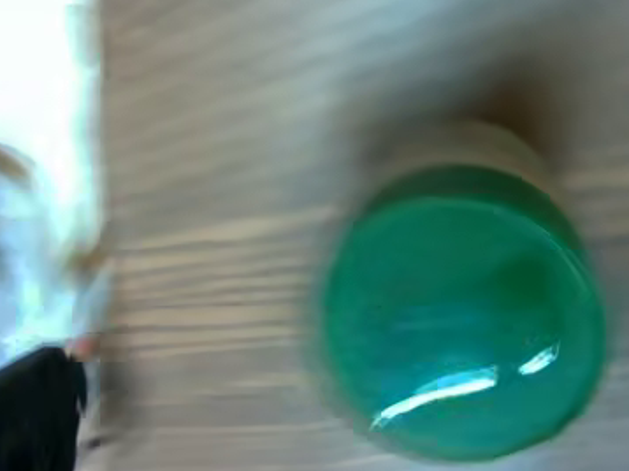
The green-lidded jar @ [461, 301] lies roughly 0.024 metres from the fingertips.
